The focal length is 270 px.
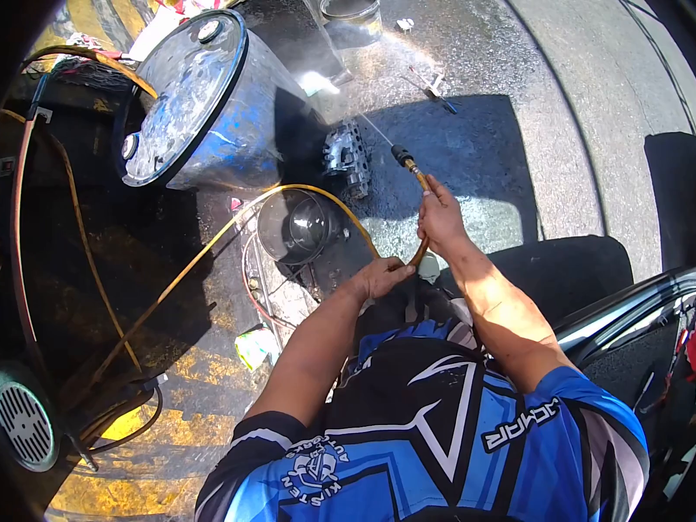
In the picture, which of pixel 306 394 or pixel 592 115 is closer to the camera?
pixel 306 394

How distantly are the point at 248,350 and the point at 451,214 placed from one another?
130.2 centimetres

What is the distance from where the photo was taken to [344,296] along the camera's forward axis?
480mm

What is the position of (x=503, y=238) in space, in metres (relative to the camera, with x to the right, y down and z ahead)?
(0.780, -0.122, 1.191)

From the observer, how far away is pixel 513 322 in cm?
32.1

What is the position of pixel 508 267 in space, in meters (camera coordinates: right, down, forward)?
(0.836, 0.030, 1.223)

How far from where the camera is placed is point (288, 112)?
2.658 ft

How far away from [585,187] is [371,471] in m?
1.697

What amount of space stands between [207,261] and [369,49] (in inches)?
59.69

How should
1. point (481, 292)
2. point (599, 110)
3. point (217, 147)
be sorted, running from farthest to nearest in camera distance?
point (599, 110) > point (217, 147) > point (481, 292)

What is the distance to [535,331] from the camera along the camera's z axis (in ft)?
0.986

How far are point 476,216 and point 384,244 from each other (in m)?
0.490

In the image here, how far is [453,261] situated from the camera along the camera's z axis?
40.3 centimetres

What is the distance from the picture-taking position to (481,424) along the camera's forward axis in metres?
0.179

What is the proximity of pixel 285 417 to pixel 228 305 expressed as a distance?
3.942 ft

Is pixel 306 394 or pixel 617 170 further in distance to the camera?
pixel 617 170

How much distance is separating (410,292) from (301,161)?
78.5cm

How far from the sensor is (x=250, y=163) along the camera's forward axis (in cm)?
73.3

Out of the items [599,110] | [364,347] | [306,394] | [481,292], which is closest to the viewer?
[306,394]

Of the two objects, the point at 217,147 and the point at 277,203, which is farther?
the point at 277,203

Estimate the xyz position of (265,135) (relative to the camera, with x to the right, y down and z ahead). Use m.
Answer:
(-0.242, -0.358, 0.680)

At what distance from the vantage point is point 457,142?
3.905 feet

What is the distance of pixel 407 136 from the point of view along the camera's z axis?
1257 millimetres
